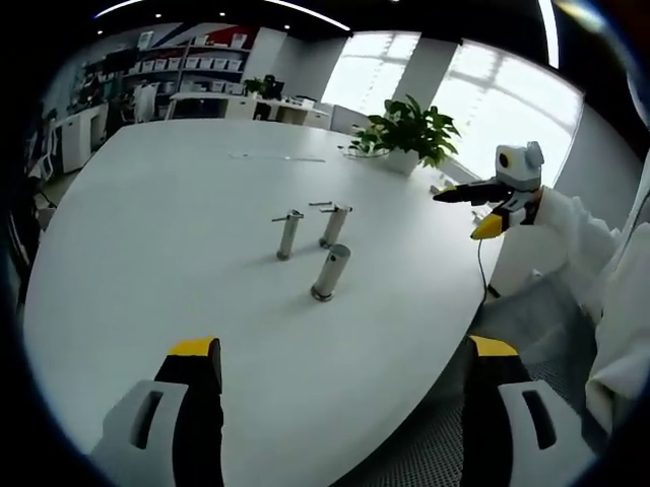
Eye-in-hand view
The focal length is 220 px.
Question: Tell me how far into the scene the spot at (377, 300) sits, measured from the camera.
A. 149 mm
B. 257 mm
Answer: B. 257 mm

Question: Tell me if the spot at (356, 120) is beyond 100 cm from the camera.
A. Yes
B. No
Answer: A. Yes

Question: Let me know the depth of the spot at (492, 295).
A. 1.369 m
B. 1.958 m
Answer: B. 1.958 m

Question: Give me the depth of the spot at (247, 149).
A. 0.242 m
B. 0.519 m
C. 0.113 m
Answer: B. 0.519 m

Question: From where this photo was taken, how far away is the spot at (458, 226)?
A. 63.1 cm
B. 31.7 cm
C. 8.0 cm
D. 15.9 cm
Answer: A. 63.1 cm

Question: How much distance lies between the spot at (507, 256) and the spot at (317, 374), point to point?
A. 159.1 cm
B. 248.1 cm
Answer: B. 248.1 cm

